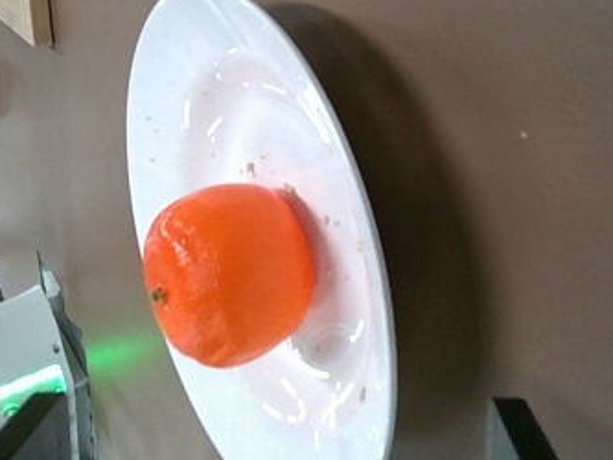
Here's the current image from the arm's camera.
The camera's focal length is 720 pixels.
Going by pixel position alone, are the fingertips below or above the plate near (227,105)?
below
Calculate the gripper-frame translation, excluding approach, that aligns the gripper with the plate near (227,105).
3.3 cm left, then 6.3 cm up
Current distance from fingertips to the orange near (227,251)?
10.4 cm
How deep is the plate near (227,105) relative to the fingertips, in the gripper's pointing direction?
15.3 cm
